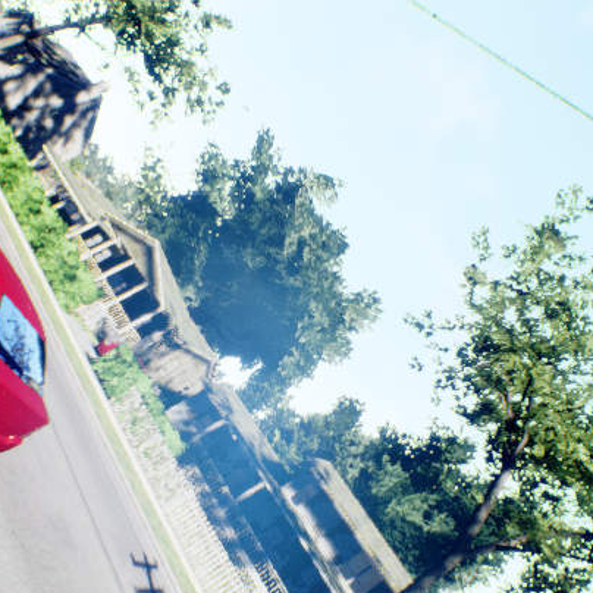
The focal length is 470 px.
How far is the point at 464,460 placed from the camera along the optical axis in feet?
172

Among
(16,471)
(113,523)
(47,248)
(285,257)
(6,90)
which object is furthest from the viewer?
(285,257)

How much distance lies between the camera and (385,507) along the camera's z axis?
42.7 metres

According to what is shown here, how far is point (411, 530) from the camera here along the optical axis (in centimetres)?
4246

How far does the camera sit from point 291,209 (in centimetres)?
7034

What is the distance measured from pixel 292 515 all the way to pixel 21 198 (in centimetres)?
2354

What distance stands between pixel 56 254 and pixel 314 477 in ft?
73.9

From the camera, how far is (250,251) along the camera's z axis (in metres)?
68.1

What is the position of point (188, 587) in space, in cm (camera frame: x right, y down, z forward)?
(-312, 842, 1238)

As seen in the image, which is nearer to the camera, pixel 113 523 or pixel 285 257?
pixel 113 523

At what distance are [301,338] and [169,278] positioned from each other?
1110 inches

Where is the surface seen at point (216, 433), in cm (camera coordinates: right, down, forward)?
(-621, 1071, 3491)

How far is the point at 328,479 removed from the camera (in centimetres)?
3302

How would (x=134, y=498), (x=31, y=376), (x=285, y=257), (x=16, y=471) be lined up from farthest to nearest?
1. (x=285, y=257)
2. (x=134, y=498)
3. (x=16, y=471)
4. (x=31, y=376)

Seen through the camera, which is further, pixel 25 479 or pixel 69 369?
pixel 69 369

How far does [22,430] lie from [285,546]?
2920 centimetres

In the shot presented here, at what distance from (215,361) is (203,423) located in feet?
22.4

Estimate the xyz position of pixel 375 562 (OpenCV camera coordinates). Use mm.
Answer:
(5323, 18076, 29741)

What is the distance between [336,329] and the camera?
61008 mm

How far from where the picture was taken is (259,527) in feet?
102

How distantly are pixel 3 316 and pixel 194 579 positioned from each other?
12.1 meters

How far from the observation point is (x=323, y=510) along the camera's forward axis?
31694mm

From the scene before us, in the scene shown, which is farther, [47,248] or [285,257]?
[285,257]
